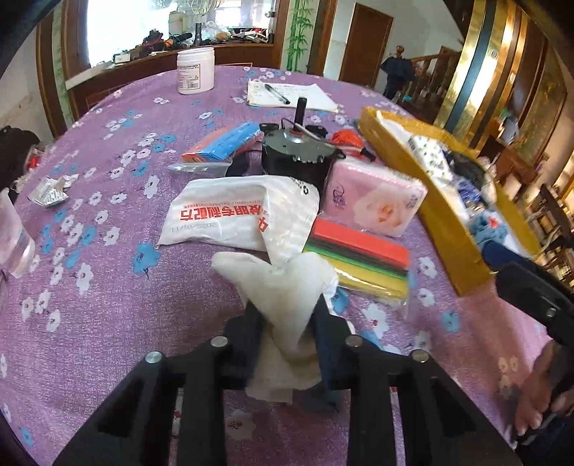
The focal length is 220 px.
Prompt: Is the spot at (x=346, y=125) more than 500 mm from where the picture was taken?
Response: no

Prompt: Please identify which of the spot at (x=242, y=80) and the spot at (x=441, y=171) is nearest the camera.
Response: the spot at (x=441, y=171)

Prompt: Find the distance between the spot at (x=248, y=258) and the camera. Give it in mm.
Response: 117 mm

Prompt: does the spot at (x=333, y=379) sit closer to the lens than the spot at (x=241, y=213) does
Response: yes

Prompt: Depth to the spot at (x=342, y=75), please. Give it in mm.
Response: 3617 mm

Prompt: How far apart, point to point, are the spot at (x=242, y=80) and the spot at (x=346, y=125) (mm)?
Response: 322 mm

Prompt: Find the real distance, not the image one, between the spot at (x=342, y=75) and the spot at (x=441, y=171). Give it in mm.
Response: 4947 mm

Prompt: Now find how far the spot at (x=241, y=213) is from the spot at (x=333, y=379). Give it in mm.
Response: 113 mm

